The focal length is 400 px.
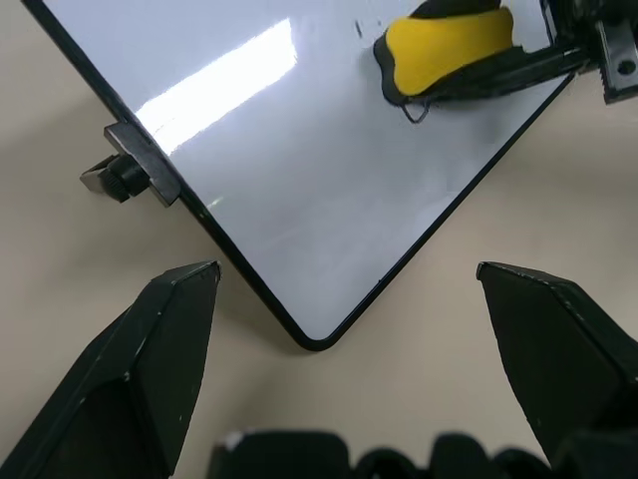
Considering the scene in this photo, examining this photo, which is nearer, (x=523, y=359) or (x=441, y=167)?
(x=523, y=359)

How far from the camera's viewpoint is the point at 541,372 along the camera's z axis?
0.077m

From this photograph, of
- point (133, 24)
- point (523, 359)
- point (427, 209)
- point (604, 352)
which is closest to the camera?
point (604, 352)

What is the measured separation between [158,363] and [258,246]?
6.4 cm

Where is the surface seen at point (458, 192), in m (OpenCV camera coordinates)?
(0.062, -0.022, 0.173)

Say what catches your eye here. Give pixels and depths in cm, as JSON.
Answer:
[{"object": "eraser", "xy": [445, 46], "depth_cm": 16.7}, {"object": "drawings", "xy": [415, 112], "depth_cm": 16.4}]

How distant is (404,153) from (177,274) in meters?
0.108

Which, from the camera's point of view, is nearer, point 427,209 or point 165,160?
point 165,160

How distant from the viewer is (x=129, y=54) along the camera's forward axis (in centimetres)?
11.2

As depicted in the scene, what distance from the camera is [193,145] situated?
12.0 cm

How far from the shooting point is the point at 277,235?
0.426ft

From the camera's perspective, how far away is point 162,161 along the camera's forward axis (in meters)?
0.114

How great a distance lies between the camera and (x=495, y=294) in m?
0.097

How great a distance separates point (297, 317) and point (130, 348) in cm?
7.4

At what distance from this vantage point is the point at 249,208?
0.126 metres

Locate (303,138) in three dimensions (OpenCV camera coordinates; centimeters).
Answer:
(-0.5, -3.6, 13.8)

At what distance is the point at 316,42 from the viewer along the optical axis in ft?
0.476

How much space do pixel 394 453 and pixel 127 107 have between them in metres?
0.111
